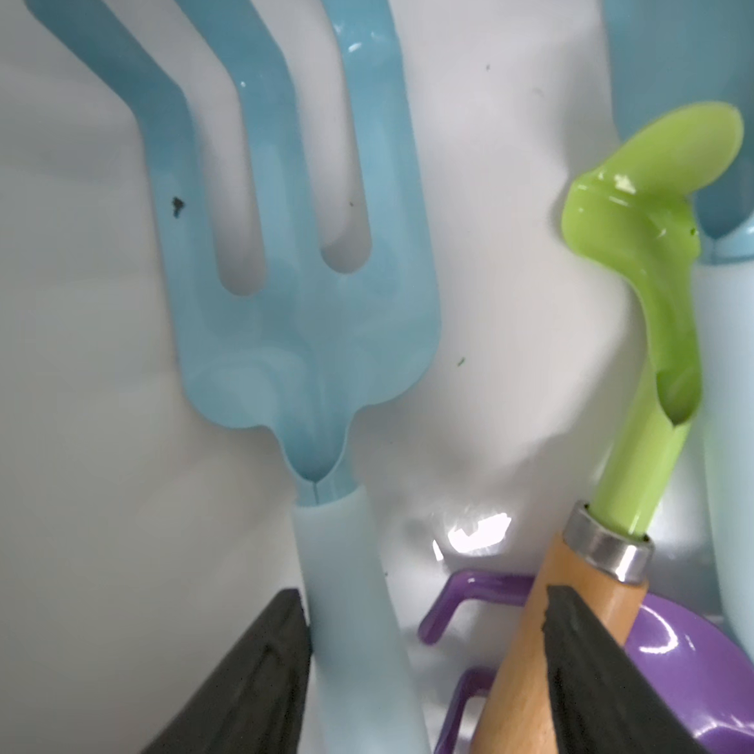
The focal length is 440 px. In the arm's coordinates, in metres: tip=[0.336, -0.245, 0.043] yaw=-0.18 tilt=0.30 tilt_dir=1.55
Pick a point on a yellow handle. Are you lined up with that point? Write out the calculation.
Yellow handle: pixel (516, 720)
Going straight down, the gripper lands at: (431, 534)
Error right in the picture: about 0.021 m
Error up in the picture: about -0.031 m
Picture right, in the arm's axes = (cos(yaw), sin(yaw)) = (cos(-0.18), sin(-0.18)) = (0.984, -0.179)
Picture up, in the arm's axes = (-sin(yaw), cos(yaw)) = (0.179, 0.984)
Move = error right * picture right + error up * picture up = 0.021 * (0.984, -0.179) + (-0.031) * (0.179, 0.984) = (0.015, -0.034) m
Target = tip + move = (0.336, -0.245) + (0.015, -0.034) = (0.351, -0.279) m
Length of the move = sqrt(0.015^2 + (-0.034)^2) = 0.037 m
Lined up (within 0.02 m)? 0.037 >= 0.02, so no
